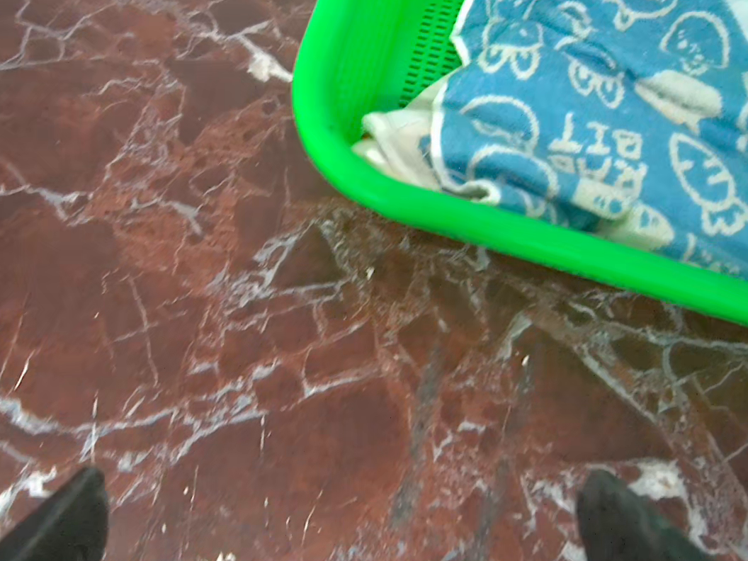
Is the gripper's aim off the green basket at (314, 97) by no more than 2 cm?

no

Teleop check — nudging the hand 20 cm forward, would it still be short of the blue bunny towel at (630, 105)?

yes

Teleop check — nudging the hand 30 cm forward, would it still be short of the green basket at (314, 97)?

no

What is the two-direction offset between the gripper axis and the blue bunny towel at (630, 105)?

right 19.0 cm, up 1.0 cm

